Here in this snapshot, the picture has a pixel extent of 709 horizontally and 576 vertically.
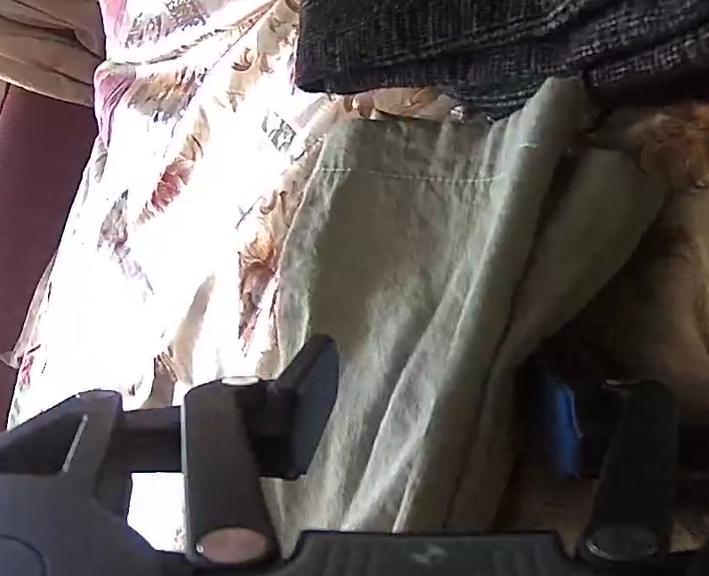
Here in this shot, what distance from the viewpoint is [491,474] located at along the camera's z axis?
0.387ft

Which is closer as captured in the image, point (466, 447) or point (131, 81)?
point (466, 447)

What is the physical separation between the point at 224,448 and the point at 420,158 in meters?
0.108

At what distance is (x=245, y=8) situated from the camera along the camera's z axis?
1.273ft

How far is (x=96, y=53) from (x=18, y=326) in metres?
0.949

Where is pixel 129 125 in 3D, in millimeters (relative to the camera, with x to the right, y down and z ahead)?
(-245, -167, 670)

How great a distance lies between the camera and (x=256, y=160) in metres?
0.340

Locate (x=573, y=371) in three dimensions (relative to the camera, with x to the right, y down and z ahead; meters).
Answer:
(0.035, 0.014, 0.103)

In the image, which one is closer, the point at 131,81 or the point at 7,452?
the point at 7,452

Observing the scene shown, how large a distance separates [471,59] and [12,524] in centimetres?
14.5

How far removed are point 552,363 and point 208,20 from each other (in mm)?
422

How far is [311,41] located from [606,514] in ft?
0.558

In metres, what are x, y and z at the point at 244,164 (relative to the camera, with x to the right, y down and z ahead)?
(-0.062, -0.067, 0.360)

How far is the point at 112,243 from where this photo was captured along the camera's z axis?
2.203 ft

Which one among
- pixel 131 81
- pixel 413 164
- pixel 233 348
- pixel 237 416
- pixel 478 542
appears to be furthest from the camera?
pixel 131 81

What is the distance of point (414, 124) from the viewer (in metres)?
0.175

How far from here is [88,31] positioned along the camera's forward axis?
1.879m

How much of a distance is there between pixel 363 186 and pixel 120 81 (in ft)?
2.277

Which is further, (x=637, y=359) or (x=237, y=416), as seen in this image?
(x=637, y=359)

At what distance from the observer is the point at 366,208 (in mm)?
174

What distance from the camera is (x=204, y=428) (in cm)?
8.4

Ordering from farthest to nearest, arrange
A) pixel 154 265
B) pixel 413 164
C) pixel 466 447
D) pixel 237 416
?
1. pixel 154 265
2. pixel 413 164
3. pixel 466 447
4. pixel 237 416

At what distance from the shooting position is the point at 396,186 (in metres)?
0.170
